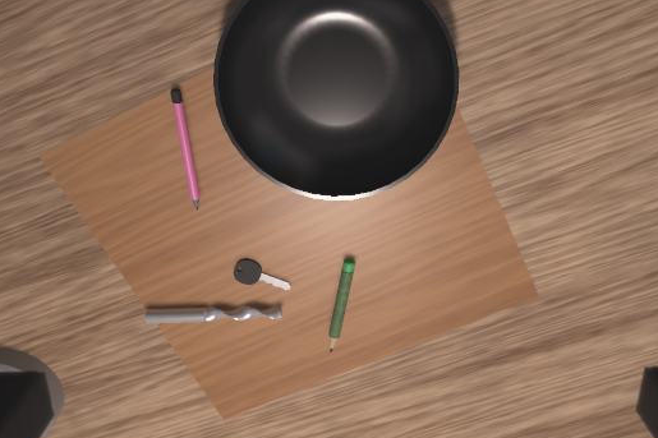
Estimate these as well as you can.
How far in front of the end effector tip, along its axis, is the pen seen at <185, 146>? Measure in mm. Number only. 299
What lateral correction lines the TCP up with the pen seen at <185, 146>? Measure in mm. 113 left
The pen seen at <341, 300>: nearer than 510 mm to the end effector's fingertips? yes
how much distance between gripper fingers and the drill bit seen at <208, 314>
Measure in mm. Number only. 372
Which sits nearest the claw tips: the bowl seen at <336, 79> or the key seen at <256, 273>? bowl
How far forward is the surface at <150, 116>, measured from the fingertips along where the gripper points? Measure in mm. Number only. 306
What lateral offset do the fingertips have to make up to be aligned with the surface at <150, 116>? Measure in mm. 139 left
